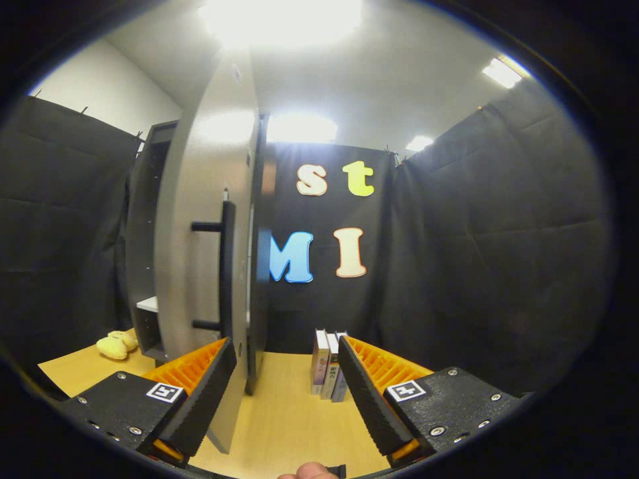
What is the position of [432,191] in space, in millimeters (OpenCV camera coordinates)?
(563, -272, 950)

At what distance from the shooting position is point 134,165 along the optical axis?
3.242 ft

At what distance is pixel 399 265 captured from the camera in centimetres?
108.1

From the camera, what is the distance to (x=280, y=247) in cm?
111.9

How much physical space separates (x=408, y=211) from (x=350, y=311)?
26.73 inches

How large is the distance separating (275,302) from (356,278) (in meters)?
0.44

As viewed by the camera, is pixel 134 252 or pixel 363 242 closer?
pixel 134 252

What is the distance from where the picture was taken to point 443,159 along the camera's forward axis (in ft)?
2.88

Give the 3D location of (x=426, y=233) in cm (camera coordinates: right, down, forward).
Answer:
(51.7, -3.9, 96.6)

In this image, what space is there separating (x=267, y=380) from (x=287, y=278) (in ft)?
1.97

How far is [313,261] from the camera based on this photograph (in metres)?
1.11

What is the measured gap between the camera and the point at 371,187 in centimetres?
123.8

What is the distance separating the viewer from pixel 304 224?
1.15 meters

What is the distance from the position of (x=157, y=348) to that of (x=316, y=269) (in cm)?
83.8

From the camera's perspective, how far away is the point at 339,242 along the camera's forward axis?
1.14m

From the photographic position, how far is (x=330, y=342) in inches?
20.78

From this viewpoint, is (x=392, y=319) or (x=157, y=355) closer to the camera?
(x=157, y=355)

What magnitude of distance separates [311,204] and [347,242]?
1.008 ft

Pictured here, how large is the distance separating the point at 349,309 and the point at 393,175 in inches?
36.94

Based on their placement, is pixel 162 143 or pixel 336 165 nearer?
pixel 162 143

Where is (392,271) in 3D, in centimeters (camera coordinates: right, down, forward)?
(38.7, 18.6, 109.8)
